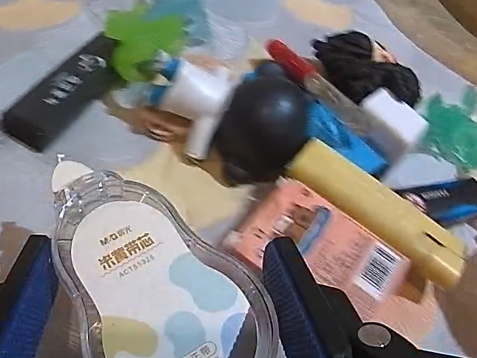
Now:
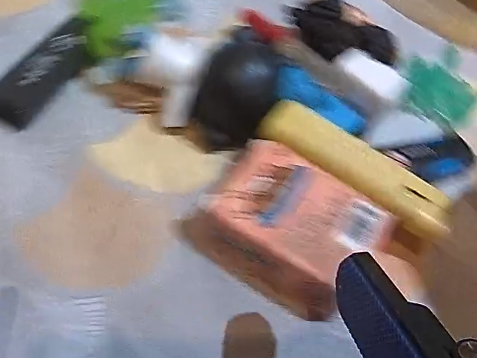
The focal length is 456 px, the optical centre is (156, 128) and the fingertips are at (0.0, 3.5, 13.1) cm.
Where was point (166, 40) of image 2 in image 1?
[191, 68]
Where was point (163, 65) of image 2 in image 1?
[188, 95]
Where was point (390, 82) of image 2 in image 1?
[411, 123]
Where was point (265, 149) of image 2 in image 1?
[288, 187]
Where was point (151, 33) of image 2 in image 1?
[177, 61]
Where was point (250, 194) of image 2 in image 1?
[273, 234]
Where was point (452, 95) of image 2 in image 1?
[472, 138]
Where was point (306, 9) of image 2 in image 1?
[328, 42]
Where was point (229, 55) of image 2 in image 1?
[257, 90]
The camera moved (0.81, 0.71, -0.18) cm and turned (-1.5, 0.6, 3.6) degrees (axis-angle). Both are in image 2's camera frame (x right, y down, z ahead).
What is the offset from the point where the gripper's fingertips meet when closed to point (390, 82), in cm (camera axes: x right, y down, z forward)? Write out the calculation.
Same point in image 1: (411, 123)
Lens distortion: too large to triangulate
Estimated depth ≈ 18.6 cm
Right of the camera ≈ 10.6 cm
Down from the camera ≈ -2.1 cm
Offset = (right, down, depth) - fingertips = (10.6, -2.1, 18.6) - (0.0, 3.5, 13.1) = (10.6, -5.6, 5.5) cm
Would the fingertips close on that exact spot? no
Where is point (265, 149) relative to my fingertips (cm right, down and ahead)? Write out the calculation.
Same point in image 1: (288, 187)
Lens distortion: too large to triangulate
Estimated depth ≈ 16.1 cm
Right of the camera = (x - centre x) × depth / focal length = (265 - 156) × 16.1 / 456 = 3.8 cm
Down from the camera = (y - centre y) × depth / focal length = (149 - 128) × 16.1 / 456 = 0.7 cm
Offset = (right, down, depth) - fingertips = (3.8, 0.7, 16.1) - (0.0, 3.5, 13.1) = (3.8, -2.8, 3.0) cm
Would the fingertips close on that exact spot? no
